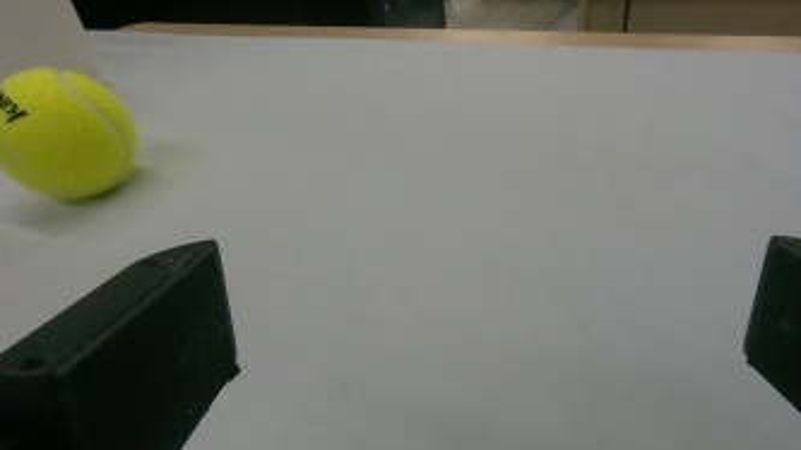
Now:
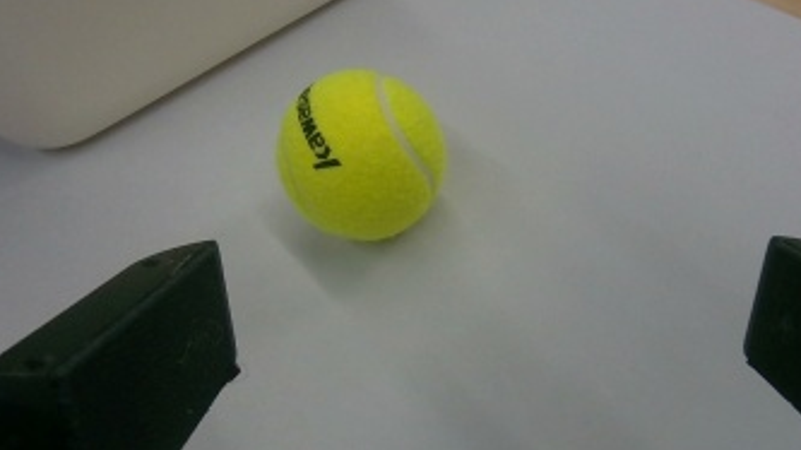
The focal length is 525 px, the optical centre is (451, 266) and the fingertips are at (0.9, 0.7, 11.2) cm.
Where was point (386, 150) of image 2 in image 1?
[64, 99]
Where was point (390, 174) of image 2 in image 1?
[72, 117]
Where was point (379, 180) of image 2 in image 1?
[63, 121]
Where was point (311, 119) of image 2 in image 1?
[0, 92]
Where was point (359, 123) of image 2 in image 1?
[38, 85]
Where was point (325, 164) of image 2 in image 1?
[15, 117]
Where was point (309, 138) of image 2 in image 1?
[0, 103]
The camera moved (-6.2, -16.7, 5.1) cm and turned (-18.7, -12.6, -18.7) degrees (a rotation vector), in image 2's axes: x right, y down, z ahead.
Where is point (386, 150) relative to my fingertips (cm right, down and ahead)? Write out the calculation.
Match in image 1: (64, 99)
Lens distortion: small
With the camera's turn undone = (64, 99) rotated by (18.7, 12.6, 18.7) degrees = (264, -196)
Shift in y = -196 - 150 = -346 px
Pixels from centre = -196 - 266 = -462 px
Depth = (focal length * move down - pixels from centre * move ahead) / shift = (525 * (-16.7) - (-462) * 5.1) / (-346) = (-8767.5 - (-2356.2)) / (-346) = -6411.3 / (-346) = 18.5 cm
Right of the camera = (x - centre x) * depth / focal length = (386 - 451) * 18.5 / 525 = -2.3 cm
Down from the camera = (y - centre y) * depth / focal length = (150 - 266) * 18.5 / 525 = -4.1 cm
From the fingertips = (right, down, depth) - fingertips = (-2.3, -4.1, 18.5) - (0.9, 0.7, 11.2) = (-3.2, -4.8, 7.3) cm
Between the fingers? no
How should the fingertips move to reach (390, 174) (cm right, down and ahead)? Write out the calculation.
Match in image 1: (72, 117)
Lens distortion: small
With the camera's turn undone = (72, 117) rotated by (18.7, 12.6, 18.7) degrees = (269, -171)
Shift in y = -171 - 174 = -345 px
Pixels from centre = -171 - 266 = -437 px
Depth = (focal length * move down - pixels from centre * move ahead) / shift = (525 * (-16.7) - (-437) * 5.1) / (-345) = (-8767.5 - (-2228.7)) / (-345) = -6538.8 / (-345) = 19.0 cm
Right of the camera = (x - centre x) * depth / focal length = (390 - 451) * 19.0 / 525 = -2.2 cm
Down from the camera = (y - centre y) * depth / focal length = (174 - 266) * 19.0 / 525 = -3.3 cm
From the fingertips = (right, down, depth) - fingertips = (-2.2, -3.3, 19.0) - (0.9, 0.7, 11.2) = (-3.1, -4.0, 7.8) cm
Between the fingers? no
